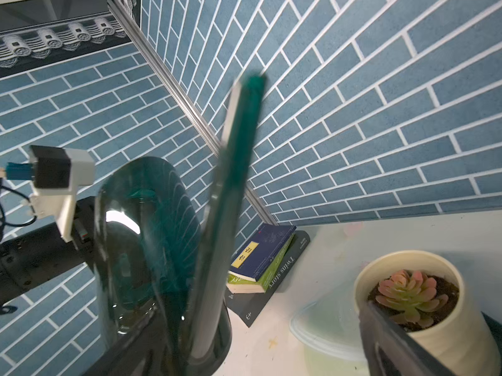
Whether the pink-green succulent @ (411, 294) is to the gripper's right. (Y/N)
Y
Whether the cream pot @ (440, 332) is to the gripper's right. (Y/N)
Y
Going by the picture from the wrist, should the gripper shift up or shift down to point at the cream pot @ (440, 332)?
down
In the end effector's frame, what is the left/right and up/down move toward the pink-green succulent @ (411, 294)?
right: 160 mm, down: 97 mm
